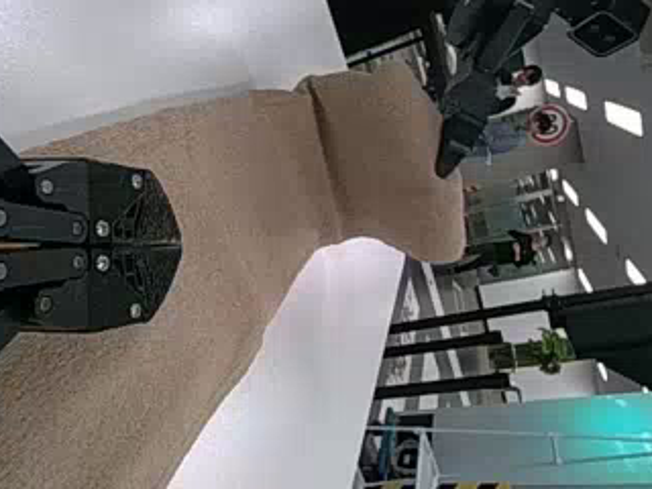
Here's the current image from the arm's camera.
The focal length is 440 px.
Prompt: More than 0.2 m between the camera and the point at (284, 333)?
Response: yes

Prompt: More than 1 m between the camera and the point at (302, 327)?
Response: no

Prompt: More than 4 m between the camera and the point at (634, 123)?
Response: yes

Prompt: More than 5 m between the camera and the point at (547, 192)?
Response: yes

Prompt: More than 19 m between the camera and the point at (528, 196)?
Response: no

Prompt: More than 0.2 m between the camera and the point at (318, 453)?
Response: yes

